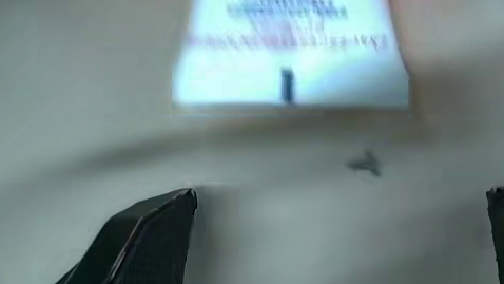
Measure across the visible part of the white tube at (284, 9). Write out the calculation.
Actual span ≈ 5.7 cm
Endpoints: (192, 9), (389, 10)
Span in pixels = √((389 - 192)² + (10 - 9)²) = 197 px
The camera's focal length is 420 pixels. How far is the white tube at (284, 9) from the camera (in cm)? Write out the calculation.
Depth = focal length · actual span / span in pixels = 420 · 5.7 / 197 = 12.2 cm
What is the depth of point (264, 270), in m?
0.101
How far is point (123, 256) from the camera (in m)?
0.066
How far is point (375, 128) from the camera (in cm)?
11.3
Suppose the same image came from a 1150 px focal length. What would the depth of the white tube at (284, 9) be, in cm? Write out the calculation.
Depth = focal length · actual span / span in pixels = 1150 · 5.7 / 197 = 33.3 cm
